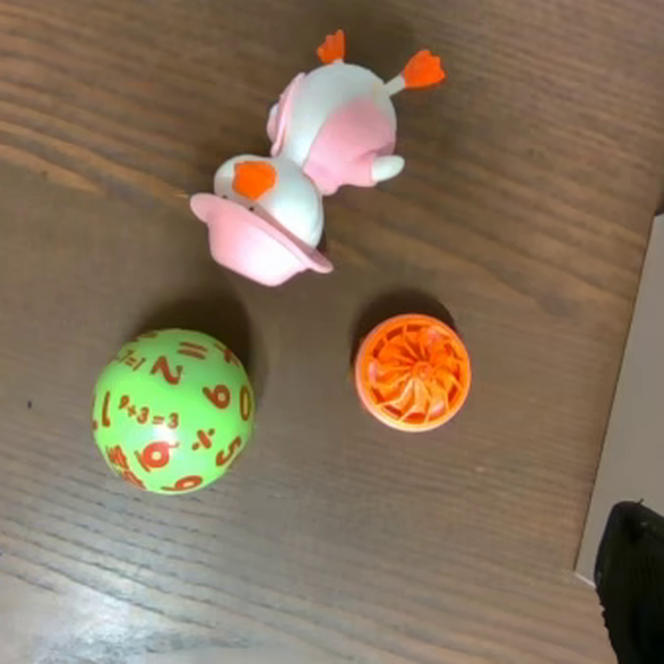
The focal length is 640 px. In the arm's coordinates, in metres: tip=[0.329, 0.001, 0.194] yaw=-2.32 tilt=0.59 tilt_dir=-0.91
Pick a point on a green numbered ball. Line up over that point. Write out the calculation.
Green numbered ball: at (171, 411)
Going straight down, the gripper lands at: (238, 449)
Offset right in the image ≈ -0.026 m
Offset up in the image ≈ 0.014 m
Image right, in the arm's axes = (cos(yaw), sin(yaw)) = (cos(-2.32), sin(-2.32)) = (-0.681, -0.732)
Image up, in the arm's axes = (-sin(yaw), cos(yaw)) = (0.732, -0.681)
Move = offset right × image right + offset up × image up = -0.026 × (-0.681, -0.732) + 0.014 × (0.732, -0.681) = (0.028, 0.009) m
Goal = tip + move = (0.329, 0.001) + (0.028, 0.009) = (0.357, 0.010) m
Length of the move = √(0.028² + 0.009²) = 0.029 m
Lined up to begin with (within 0.02 m)? 0.029 ≥ 0.02, so no
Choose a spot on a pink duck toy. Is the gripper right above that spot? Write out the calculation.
Pink duck toy: at (332, 114)
Going straight down, the gripper lands at: (238, 449)
Offset right in the image ≈ 0.037 m
Offset up in the image ≈ 0.137 m
Image right, in the arm's axes = (cos(yaw), sin(yaw)) = (cos(-2.32), sin(-2.32)) = (-0.681, -0.732)
Image up, in the arm's axes = (-sin(yaw), cos(yaw)) = (0.732, -0.681)
Move = offset right × image right + offset up × image up = 0.037 × (-0.681, -0.732) + 0.137 × (0.732, -0.681) = (0.075, -0.120) m
Goal = tip + move = (0.329, 0.001) + (0.075, -0.120) = (0.404, -0.119) m
Length of the move = √(0.075² + (-0.120)²) = 0.142 m
Lined up (within 0.02 m)? 0.142 ≥ 0.02, so no
